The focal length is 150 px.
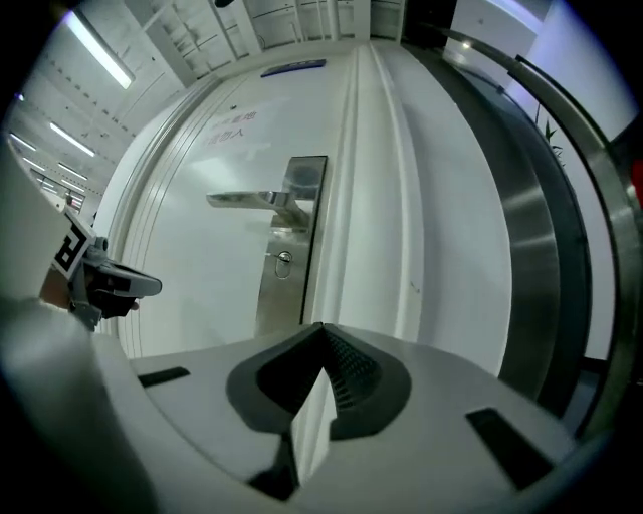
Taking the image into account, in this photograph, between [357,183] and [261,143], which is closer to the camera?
[357,183]

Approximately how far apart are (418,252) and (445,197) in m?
0.122

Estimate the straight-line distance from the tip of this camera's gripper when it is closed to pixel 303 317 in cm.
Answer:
10.9

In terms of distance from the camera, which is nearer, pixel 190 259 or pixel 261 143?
pixel 190 259

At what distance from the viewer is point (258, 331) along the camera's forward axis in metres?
0.211

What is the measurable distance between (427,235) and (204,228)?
1.308 feet

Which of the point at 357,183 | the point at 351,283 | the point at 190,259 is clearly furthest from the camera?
the point at 190,259

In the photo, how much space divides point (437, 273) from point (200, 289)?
39.4 cm

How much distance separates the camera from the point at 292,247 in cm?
22.4

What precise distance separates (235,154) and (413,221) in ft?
1.337

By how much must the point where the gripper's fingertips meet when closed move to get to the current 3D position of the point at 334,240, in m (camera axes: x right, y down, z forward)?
(0.022, -0.070, 0.090)

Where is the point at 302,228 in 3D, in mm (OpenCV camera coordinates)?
(-30, -38, 228)

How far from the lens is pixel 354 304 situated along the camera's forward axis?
169 millimetres

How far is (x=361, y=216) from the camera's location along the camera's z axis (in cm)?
18.9

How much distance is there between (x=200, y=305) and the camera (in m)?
0.236

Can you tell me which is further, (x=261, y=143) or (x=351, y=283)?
(x=261, y=143)

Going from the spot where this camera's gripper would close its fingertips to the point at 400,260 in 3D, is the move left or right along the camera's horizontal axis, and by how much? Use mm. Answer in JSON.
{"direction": "right", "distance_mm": 94}

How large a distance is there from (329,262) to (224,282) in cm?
19.0

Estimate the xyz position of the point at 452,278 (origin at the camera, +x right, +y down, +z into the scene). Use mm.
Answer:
(174, 34, 166)

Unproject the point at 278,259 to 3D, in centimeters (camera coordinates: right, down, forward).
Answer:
(-6.6, 0.9, 22.4)

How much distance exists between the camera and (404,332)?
141 mm

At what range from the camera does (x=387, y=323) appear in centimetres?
15.0

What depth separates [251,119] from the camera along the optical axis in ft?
1.094

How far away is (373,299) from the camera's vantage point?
0.161 m

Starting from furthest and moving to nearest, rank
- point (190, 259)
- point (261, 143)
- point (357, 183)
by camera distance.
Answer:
point (261, 143), point (190, 259), point (357, 183)

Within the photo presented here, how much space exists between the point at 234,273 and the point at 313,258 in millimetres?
142

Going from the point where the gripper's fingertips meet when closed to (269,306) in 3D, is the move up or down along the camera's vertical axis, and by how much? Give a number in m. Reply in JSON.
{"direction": "down", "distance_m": 0.027}
